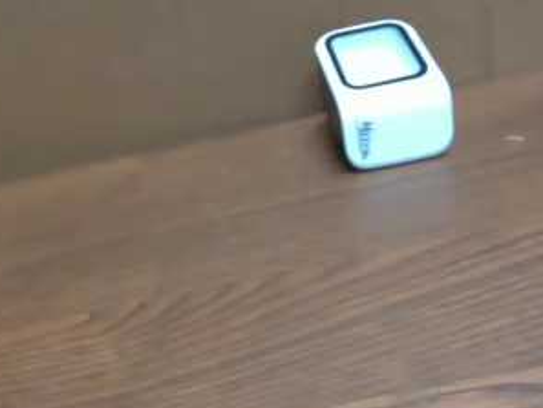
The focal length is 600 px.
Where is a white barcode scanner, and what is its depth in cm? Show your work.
Location: (392, 110)
Endpoints: (332, 106), (446, 78)
Span in the image = sqrt((446 - 332)^2 + (106 - 78)^2) = 117 px
Actual span: about 9.4 cm
Distance from the camera = focal length * actual span / span in the image = 600 * 9.4 / 117 = 48.2 cm
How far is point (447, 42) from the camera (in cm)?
59.1
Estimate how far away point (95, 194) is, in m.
0.563
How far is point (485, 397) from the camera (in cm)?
28.5
